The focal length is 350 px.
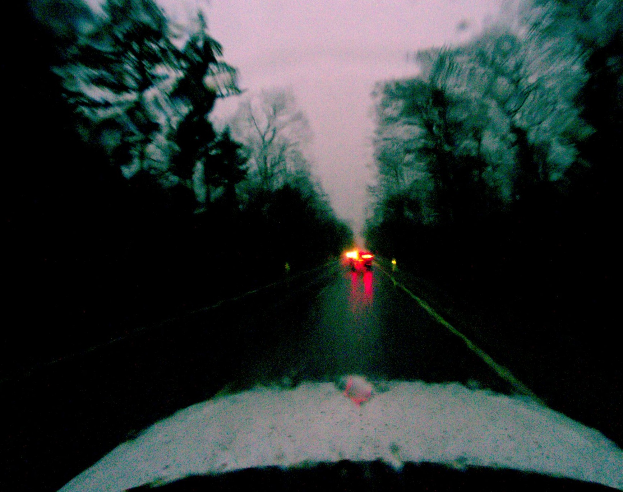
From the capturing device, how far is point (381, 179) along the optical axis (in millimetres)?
34703

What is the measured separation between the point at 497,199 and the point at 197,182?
20623 millimetres

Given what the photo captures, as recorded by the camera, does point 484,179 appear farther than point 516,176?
Yes

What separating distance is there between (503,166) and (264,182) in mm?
30947

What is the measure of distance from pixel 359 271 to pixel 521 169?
1488cm

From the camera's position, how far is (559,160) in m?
13.5

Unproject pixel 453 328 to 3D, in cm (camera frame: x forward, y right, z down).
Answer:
(660, 280, 162)

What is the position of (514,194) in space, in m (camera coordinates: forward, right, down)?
(18.56, 11.49, -2.92)

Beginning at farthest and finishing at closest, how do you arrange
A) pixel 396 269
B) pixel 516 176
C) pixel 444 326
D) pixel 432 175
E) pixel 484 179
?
pixel 432 175, pixel 396 269, pixel 484 179, pixel 516 176, pixel 444 326

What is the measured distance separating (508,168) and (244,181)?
22.9 m

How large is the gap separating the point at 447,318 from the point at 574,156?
9896 mm

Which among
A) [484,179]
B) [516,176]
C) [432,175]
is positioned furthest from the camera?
[432,175]

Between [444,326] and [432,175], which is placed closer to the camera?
[444,326]

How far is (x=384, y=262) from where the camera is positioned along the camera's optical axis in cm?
2658

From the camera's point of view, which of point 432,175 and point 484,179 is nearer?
point 484,179

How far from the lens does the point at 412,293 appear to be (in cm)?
1201

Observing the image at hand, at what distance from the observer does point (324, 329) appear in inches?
277

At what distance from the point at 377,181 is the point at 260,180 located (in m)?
15.9

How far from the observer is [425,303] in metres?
9.67

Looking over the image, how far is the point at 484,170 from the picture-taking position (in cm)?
2253

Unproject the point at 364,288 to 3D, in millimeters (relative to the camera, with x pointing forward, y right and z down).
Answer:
(28989, 4470, 3498)

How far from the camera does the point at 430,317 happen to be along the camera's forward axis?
786 centimetres

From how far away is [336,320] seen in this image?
7713 mm
